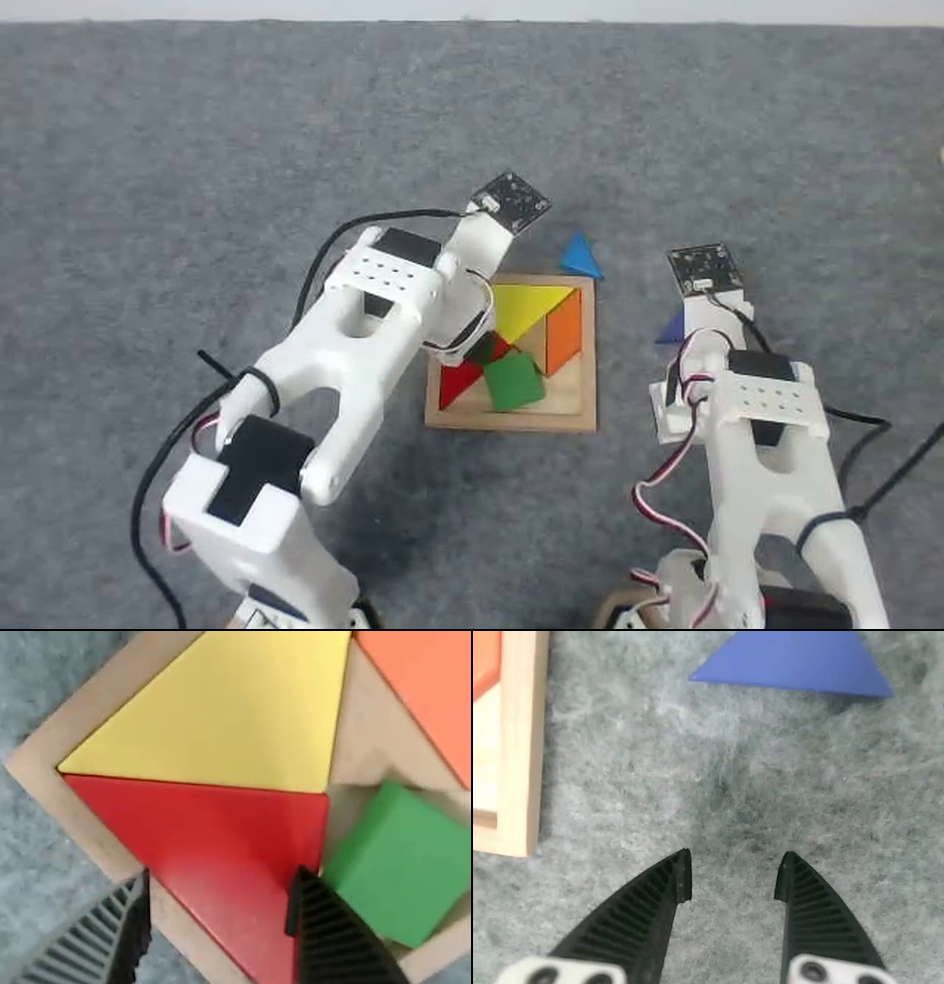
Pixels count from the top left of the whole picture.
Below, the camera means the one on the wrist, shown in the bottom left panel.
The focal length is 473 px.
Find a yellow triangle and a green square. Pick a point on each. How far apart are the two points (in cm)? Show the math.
Yellow triangle: pixel (235, 709), depth ≈ 11.3 cm
Green square: pixel (408, 861), depth ≈ 12.0 cm
Difference across the image ≈ 5.8 cm
Depth difference = 12.0 - 11.3 = 0.7 cm
Distance = √(difference across the image² + depth difference²) = √(5.8² + 0.7²) = 5.8 cm
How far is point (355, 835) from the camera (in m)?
0.123
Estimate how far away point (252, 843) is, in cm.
12.5
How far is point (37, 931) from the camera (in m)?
0.144
